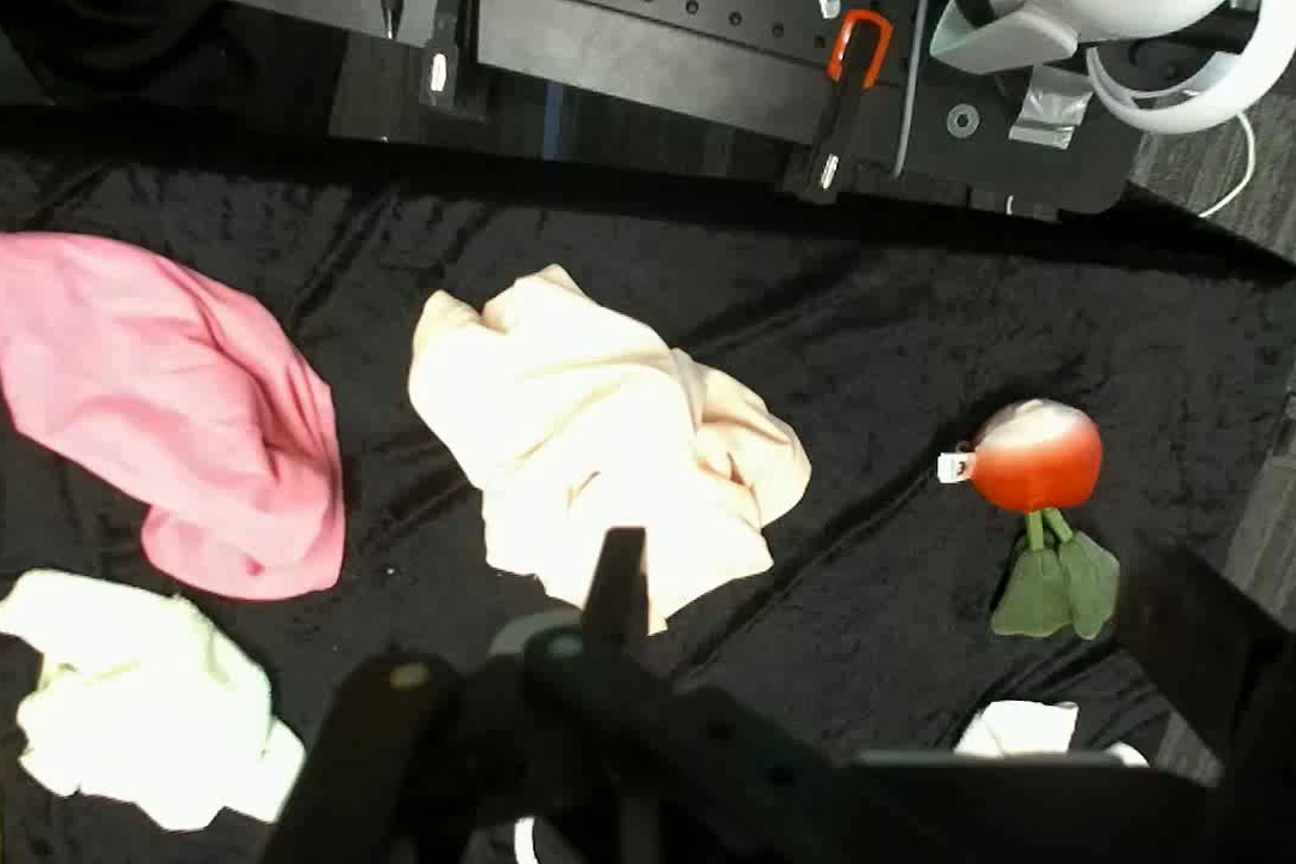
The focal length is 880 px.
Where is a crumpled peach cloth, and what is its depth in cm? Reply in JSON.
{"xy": [585, 433], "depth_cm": 53.7}
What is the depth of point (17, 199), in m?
0.522
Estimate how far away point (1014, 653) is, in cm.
68.4
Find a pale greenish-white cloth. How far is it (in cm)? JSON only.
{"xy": [147, 702], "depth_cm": 61.4}
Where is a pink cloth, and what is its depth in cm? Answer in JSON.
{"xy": [177, 421], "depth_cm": 51.9}
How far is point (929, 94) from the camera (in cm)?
52.9
